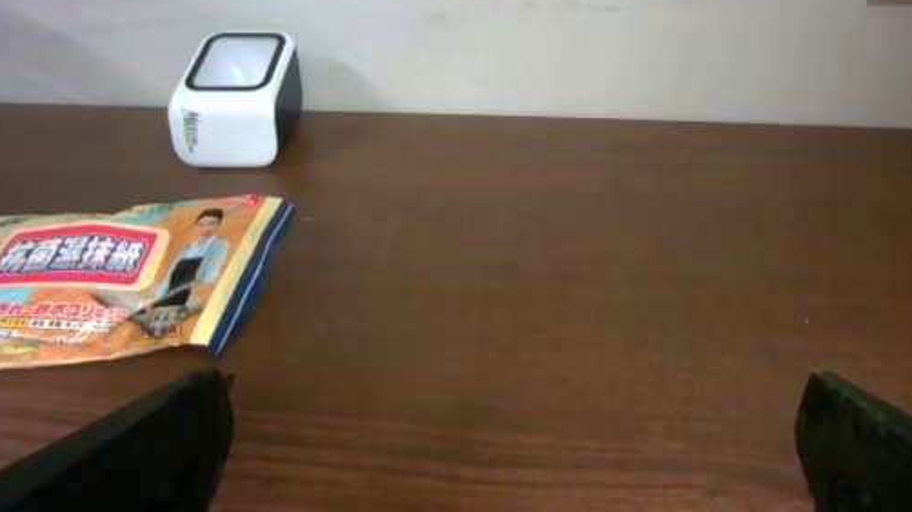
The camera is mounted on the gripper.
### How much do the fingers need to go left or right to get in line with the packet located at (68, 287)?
It comes to 25.0 centimeters to the left.

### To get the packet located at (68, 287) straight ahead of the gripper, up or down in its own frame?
Shift down.

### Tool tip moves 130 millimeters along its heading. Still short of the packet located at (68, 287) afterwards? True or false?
True.

